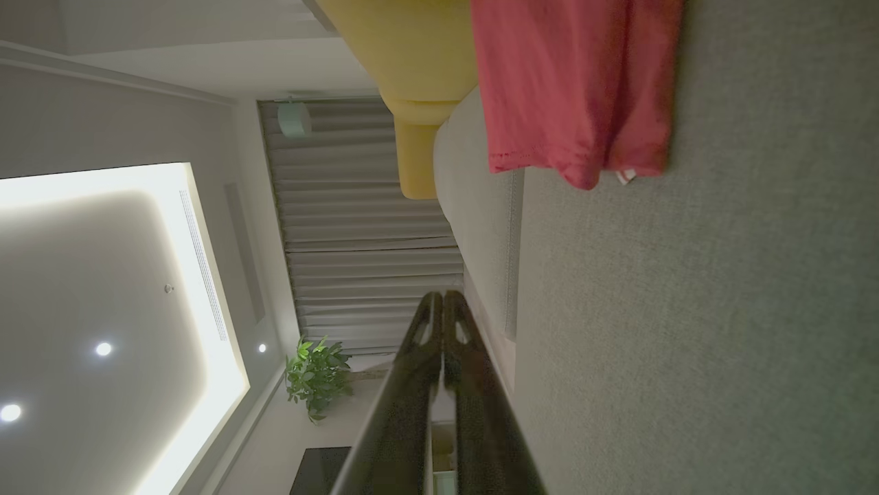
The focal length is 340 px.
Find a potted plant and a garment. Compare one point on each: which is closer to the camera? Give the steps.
Potted plant: at (316, 375), depth ≈ 333.7 cm
Garment: at (564, 82), depth ≈ 18.0 cm
Depths: 18.0 < 333.7
Closer to the camera: garment
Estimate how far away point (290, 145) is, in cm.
345.5
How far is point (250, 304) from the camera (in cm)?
364.3
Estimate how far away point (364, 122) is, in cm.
341.1
